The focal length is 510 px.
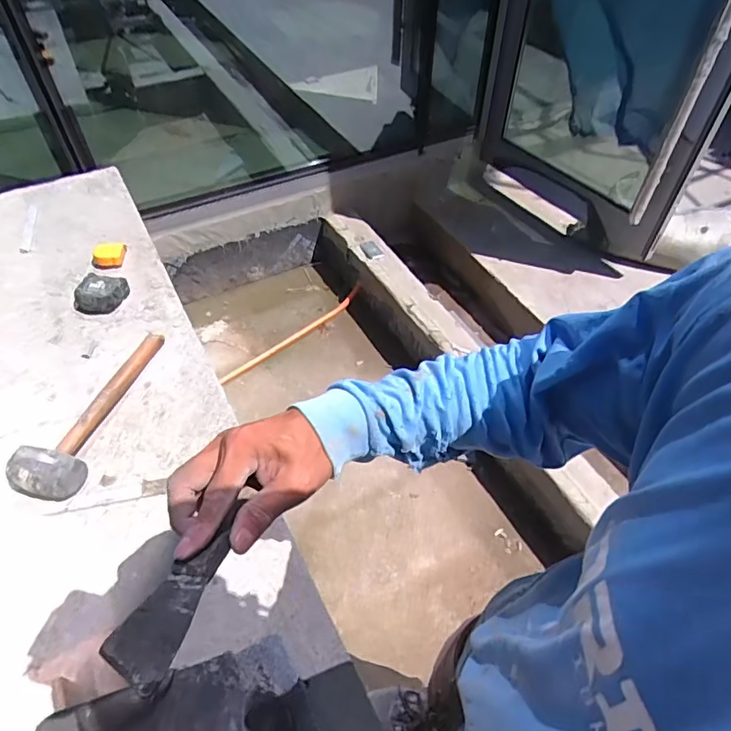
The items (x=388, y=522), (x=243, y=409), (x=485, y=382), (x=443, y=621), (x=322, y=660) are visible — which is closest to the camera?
(x=485, y=382)

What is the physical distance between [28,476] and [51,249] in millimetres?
700

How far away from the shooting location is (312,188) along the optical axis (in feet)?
7.159

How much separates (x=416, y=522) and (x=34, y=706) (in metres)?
1.097

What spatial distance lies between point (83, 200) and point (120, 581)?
3.531 ft

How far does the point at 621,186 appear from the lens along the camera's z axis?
2016 millimetres

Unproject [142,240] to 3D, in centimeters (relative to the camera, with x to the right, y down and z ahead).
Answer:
(-52.4, -29.4, 120.8)

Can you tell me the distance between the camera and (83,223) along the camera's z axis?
128.9 cm

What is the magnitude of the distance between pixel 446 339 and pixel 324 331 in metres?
0.573

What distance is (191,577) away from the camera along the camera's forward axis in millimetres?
323

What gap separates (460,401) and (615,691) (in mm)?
227

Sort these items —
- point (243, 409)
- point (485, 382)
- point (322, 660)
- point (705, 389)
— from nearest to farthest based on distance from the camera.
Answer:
point (705, 389), point (485, 382), point (322, 660), point (243, 409)

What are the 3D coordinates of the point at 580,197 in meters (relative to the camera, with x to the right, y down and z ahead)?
(0.888, -0.695, 2.126)

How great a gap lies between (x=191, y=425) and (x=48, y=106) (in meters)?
1.292

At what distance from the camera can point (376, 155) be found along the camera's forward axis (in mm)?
2221

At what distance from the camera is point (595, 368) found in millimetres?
355

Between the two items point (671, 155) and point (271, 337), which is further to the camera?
point (271, 337)

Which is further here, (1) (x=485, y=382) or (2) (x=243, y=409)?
(2) (x=243, y=409)

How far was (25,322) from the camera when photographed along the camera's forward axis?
3.415ft

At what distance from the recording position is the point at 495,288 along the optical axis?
219.6 cm

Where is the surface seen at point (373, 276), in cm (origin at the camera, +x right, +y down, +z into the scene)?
(3.0, -33.9, 195.7)

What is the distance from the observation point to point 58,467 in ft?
2.411

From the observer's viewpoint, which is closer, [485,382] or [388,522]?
[485,382]
